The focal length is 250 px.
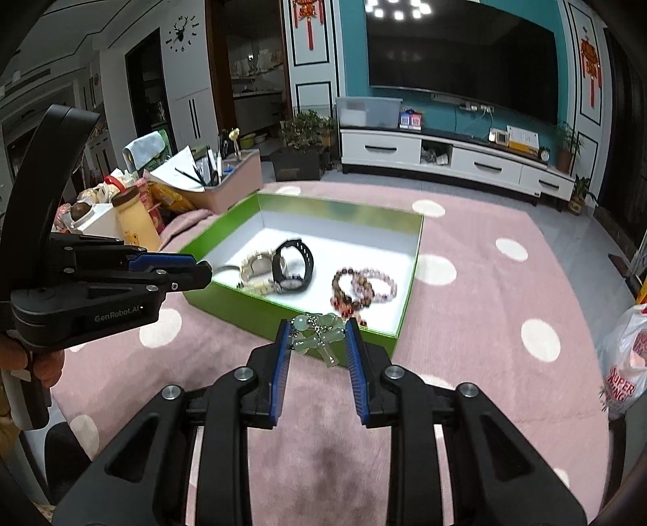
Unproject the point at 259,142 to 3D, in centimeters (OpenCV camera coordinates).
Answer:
(-86.5, -172.3, 320.6)

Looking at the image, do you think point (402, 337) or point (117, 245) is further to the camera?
point (402, 337)

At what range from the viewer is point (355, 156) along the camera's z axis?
1754 mm

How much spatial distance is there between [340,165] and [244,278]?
1.82m

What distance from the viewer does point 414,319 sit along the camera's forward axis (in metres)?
0.27

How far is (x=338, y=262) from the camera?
356 mm

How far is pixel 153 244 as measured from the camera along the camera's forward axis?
16.28 inches

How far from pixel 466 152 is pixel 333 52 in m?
1.31

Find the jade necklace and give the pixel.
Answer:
[318, 338]

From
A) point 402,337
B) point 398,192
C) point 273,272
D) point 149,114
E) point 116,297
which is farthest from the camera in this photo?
point 149,114

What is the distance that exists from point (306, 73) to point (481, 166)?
1.59 m

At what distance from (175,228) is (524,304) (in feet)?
2.07

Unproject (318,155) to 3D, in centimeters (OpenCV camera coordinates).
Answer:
(-0.7, -78.0, 170.2)

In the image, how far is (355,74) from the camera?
158.5cm

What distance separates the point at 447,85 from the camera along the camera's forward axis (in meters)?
1.35

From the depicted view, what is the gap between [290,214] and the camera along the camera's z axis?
1.318 feet

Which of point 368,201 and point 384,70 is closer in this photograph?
point 368,201

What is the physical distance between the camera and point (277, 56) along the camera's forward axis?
286.4cm
